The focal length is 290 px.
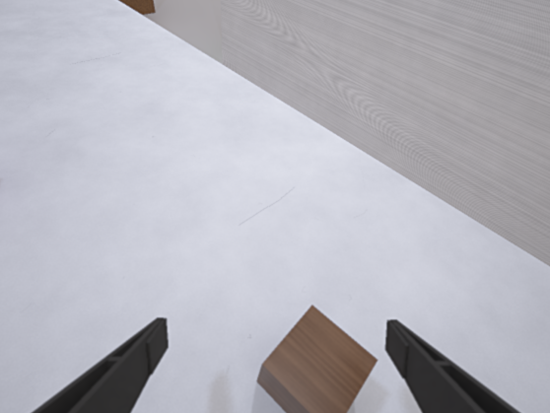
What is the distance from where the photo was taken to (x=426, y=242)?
0.23 m

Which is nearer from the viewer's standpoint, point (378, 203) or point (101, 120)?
point (378, 203)

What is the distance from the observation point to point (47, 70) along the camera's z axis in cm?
33.8

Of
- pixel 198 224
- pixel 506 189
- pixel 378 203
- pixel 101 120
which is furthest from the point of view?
pixel 506 189

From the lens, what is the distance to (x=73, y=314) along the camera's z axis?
161mm

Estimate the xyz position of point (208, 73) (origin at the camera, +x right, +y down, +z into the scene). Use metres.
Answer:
(-0.086, -0.169, 0.375)

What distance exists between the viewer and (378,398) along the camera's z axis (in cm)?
15.2

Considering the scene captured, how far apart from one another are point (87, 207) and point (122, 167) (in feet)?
0.16

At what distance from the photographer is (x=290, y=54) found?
0.70m

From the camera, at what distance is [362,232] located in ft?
0.75

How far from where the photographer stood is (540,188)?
0.47m

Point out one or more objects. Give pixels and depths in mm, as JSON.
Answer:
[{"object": "block", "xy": [315, 374], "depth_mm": 123}]

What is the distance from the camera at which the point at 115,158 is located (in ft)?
0.83

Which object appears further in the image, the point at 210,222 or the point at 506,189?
the point at 506,189

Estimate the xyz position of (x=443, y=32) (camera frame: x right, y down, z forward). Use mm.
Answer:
(260, -270, 472)

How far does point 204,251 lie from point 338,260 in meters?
0.10

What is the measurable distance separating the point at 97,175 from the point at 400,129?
547mm

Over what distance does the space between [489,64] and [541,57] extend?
5.8 centimetres
